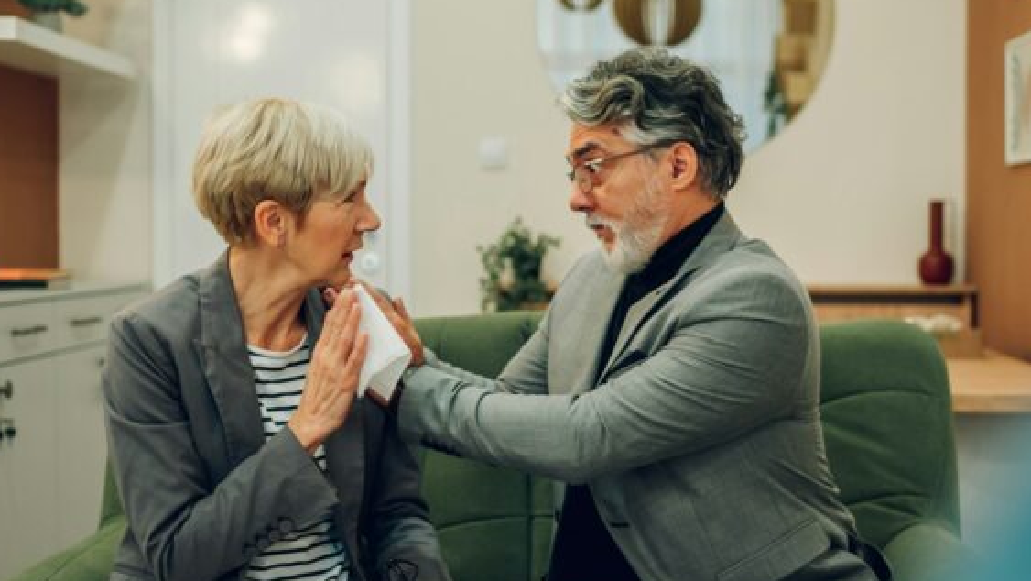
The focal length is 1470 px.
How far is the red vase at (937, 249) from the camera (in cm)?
510.2
